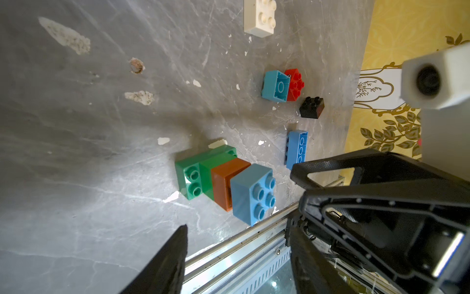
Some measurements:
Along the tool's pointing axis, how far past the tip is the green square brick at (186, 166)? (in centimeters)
about 5.9 centimeters
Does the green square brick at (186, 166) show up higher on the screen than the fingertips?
yes
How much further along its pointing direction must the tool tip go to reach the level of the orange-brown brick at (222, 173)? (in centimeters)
about 4.7 centimeters
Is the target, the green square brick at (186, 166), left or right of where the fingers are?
left
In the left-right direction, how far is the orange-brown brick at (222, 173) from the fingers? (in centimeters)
left by 1.1 centimeters
